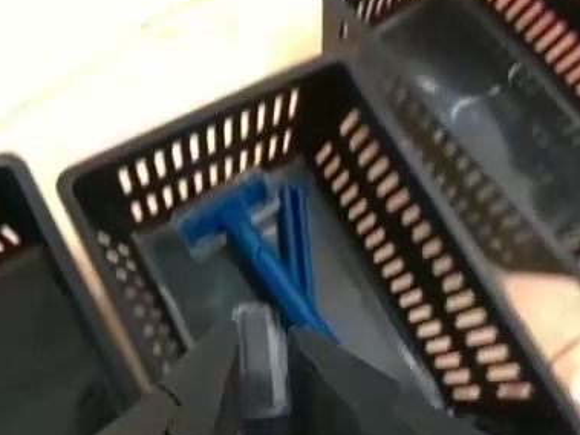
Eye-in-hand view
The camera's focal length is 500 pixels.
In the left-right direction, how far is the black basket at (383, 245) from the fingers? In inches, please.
right 2.2 inches
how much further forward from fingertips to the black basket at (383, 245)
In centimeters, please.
9.0 centimeters
